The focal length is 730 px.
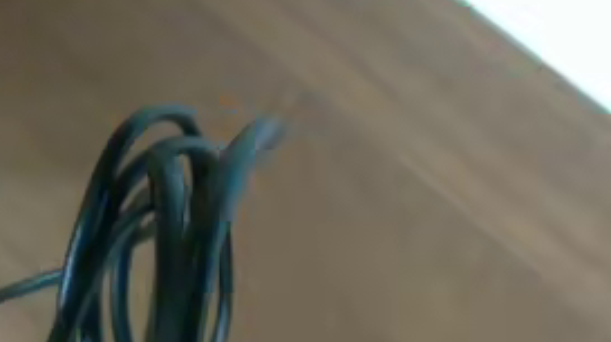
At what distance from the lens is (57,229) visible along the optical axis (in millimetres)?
471

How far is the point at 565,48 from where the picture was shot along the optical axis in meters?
0.59

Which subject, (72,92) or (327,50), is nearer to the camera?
(72,92)

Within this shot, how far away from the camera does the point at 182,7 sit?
558 millimetres

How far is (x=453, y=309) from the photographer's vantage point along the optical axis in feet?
1.68

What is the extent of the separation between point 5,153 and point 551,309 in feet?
1.29

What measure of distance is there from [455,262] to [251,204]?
146mm

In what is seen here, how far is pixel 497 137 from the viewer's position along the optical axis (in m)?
0.57

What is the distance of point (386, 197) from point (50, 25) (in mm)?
279

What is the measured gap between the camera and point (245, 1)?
0.57m

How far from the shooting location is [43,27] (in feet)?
1.73

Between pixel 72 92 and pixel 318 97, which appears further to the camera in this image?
pixel 318 97

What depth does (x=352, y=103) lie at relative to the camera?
1.829ft

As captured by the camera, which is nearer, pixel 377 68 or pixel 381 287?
pixel 381 287

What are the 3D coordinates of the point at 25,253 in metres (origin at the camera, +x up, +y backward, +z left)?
(-0.055, -0.460, 0.186)

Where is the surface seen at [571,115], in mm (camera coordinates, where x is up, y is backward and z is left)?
(42, -594, -198)

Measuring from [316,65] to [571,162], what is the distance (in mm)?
200
